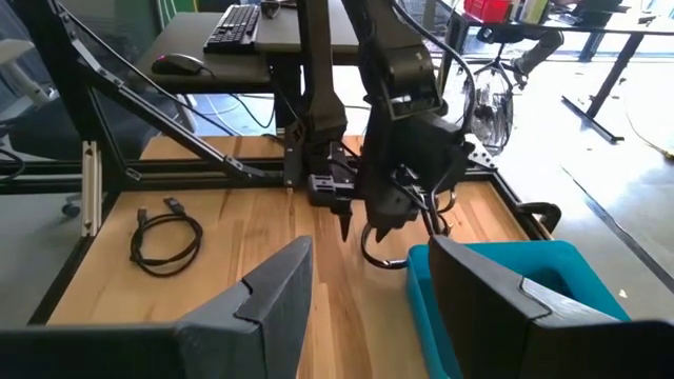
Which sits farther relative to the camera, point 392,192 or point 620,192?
point 620,192

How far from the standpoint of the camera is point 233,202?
62.4 cm

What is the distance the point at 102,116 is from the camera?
0.536 meters

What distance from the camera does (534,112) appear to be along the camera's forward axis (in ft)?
9.753

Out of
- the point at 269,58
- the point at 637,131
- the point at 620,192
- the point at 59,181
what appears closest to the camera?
the point at 59,181

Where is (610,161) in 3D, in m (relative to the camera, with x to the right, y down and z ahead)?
(1.924, -0.207, 2.430)

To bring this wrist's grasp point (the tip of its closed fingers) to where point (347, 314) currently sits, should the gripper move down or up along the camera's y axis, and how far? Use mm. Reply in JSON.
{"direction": "down", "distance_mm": 153}

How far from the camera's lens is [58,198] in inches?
69.78

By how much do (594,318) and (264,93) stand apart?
3.163 ft

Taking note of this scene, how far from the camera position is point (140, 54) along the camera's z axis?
1438 mm

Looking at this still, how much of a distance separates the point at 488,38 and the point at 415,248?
6.988ft

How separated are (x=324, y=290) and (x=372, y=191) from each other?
0.561 feet

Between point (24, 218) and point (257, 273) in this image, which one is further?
point (24, 218)

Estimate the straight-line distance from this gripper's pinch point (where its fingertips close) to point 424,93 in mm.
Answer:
320

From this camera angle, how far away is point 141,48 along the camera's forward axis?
4.667ft

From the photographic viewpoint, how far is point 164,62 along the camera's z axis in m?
0.864

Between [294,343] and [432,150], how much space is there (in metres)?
0.326

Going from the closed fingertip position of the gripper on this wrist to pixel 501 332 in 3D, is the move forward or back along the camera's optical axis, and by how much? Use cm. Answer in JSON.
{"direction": "back", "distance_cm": 4.2}

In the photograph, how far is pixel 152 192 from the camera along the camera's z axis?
24.84 inches

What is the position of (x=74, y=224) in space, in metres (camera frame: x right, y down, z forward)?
(-1.306, 0.167, 1.638)

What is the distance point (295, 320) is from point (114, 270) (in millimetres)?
537

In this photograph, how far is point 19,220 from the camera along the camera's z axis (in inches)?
64.68

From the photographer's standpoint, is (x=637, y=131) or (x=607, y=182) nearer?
(x=607, y=182)

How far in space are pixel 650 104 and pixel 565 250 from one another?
3.645 metres

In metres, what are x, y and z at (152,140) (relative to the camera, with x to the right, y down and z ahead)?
(-0.423, -0.110, 0.750)

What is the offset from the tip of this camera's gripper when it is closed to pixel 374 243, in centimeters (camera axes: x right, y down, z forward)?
(4.2, 7.1, 46.5)

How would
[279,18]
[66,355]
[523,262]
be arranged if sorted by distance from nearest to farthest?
1. [66,355]
2. [523,262]
3. [279,18]
